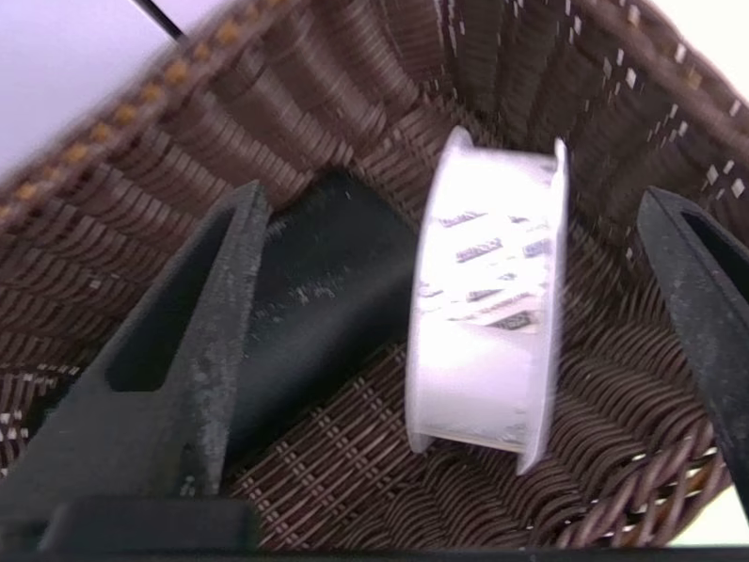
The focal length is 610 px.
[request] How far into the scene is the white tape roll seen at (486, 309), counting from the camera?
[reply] 16.2 centimetres from the camera.
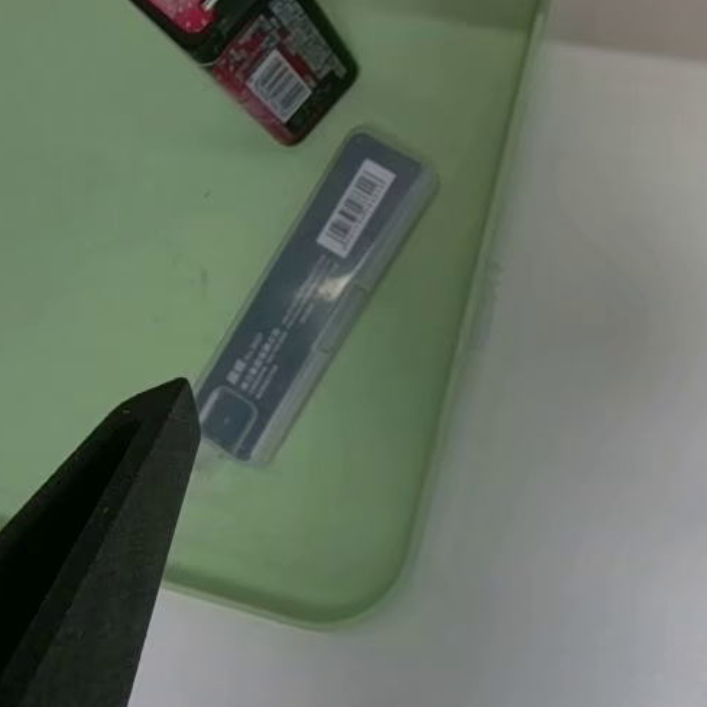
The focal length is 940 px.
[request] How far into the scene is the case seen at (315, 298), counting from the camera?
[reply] 33.2 centimetres from the camera.
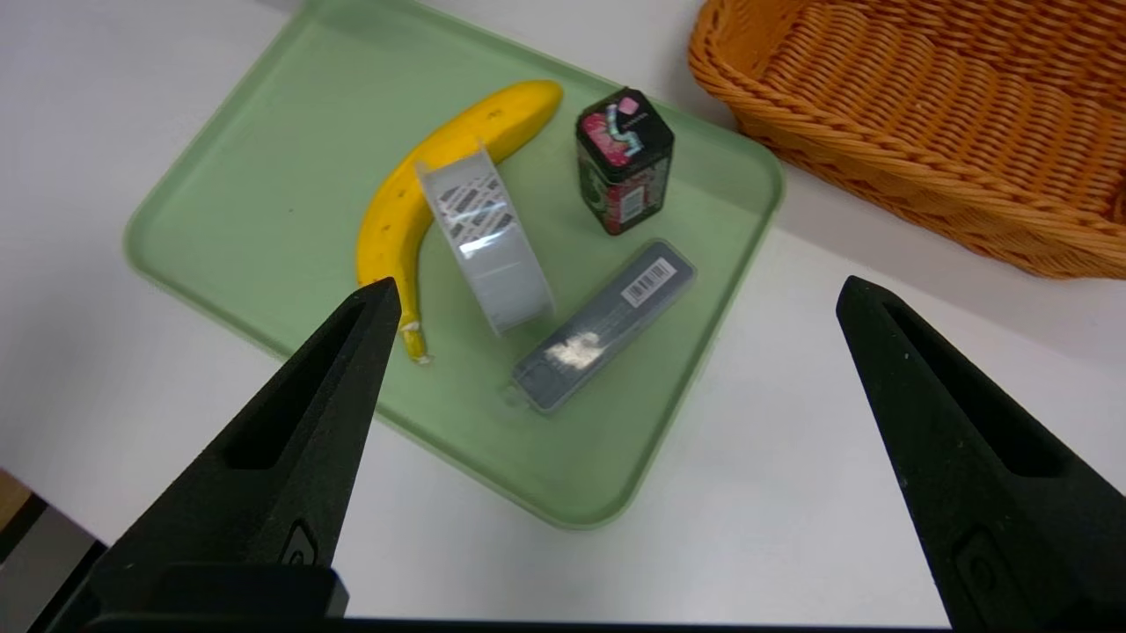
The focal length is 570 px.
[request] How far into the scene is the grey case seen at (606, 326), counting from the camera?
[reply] 33.8 centimetres from the camera.
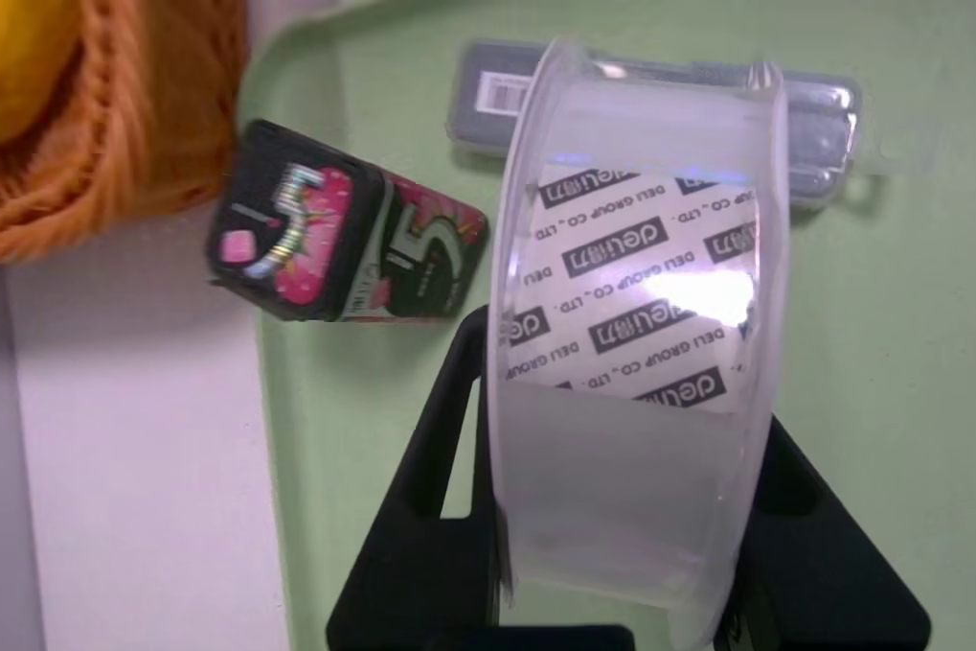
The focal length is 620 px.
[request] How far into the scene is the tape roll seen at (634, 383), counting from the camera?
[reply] 7.7 centimetres from the camera.
